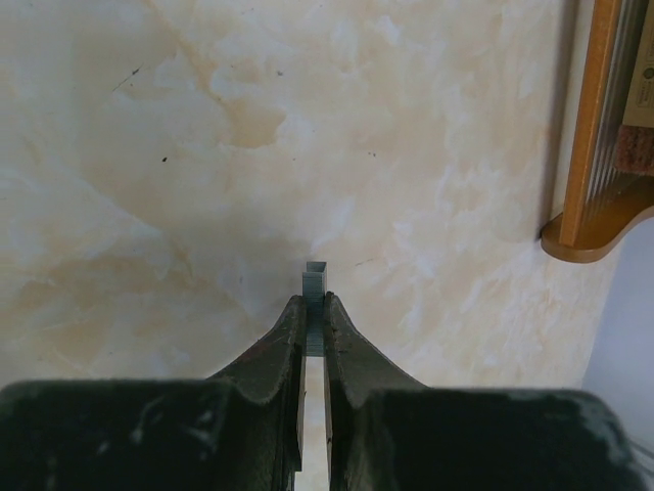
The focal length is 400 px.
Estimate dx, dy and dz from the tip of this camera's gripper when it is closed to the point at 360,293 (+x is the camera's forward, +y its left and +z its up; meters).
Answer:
(0.038, -0.019, 0.000)

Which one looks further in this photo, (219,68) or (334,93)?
(334,93)

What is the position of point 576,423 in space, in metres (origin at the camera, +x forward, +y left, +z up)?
(0.032, -0.020, -0.014)

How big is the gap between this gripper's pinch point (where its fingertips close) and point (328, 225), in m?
0.032

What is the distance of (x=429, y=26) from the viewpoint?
6.26 inches

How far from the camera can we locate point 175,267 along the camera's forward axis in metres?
0.127

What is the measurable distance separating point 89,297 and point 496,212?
8.44 inches

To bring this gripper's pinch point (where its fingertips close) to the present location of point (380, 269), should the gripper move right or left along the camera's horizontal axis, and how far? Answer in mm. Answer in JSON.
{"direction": "right", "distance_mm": 29}

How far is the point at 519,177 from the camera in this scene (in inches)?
9.62

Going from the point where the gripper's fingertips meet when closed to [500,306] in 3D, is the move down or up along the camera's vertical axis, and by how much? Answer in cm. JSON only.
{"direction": "down", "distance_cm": 2.1}

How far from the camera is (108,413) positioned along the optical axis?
3.2cm

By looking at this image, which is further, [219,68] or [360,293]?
[360,293]

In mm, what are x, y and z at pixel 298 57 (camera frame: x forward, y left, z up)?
(129, 9, 62)

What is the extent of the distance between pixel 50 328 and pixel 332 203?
0.101 meters

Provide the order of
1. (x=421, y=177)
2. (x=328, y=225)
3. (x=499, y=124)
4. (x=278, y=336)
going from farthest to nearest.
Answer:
(x=499, y=124) > (x=421, y=177) > (x=328, y=225) > (x=278, y=336)

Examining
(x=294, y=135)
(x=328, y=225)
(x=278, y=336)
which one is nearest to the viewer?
(x=278, y=336)

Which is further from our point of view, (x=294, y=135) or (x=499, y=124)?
(x=499, y=124)

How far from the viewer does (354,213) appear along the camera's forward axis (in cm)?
16.7

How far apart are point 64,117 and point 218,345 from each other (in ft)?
0.288

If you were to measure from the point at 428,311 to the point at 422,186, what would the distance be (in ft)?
0.257

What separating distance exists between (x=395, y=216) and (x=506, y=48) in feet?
0.330

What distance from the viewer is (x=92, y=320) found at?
0.117 meters

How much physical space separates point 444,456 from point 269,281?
0.126 m

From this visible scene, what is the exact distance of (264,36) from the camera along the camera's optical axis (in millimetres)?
120

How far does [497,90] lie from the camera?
7.90 inches

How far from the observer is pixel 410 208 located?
189mm

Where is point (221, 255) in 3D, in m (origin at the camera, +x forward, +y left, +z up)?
(0.136, 0.036, -0.002)
